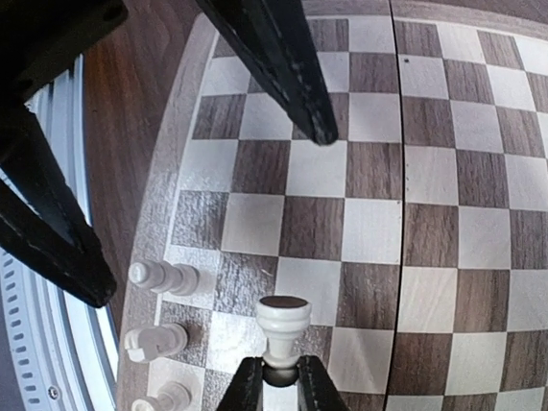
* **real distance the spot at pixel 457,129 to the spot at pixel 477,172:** 26 millimetres
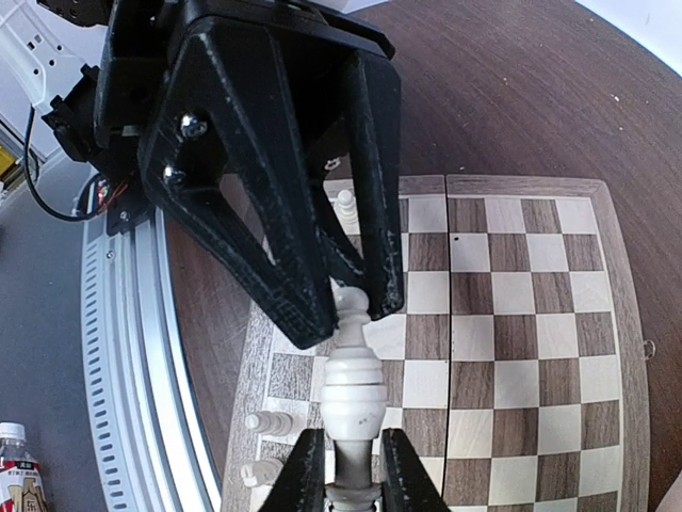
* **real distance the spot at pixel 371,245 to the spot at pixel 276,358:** 165 millimetres
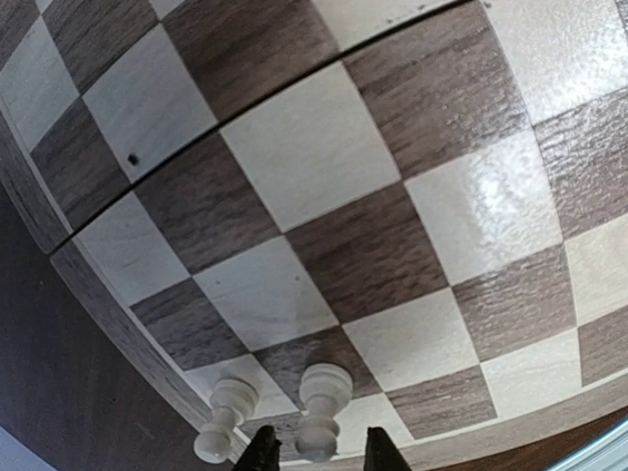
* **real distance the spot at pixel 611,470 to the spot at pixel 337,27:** 269 millimetres
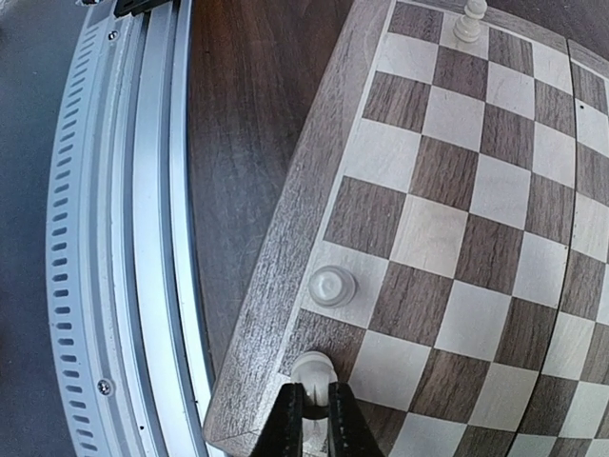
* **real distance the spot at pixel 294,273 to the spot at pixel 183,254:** 72 millimetres
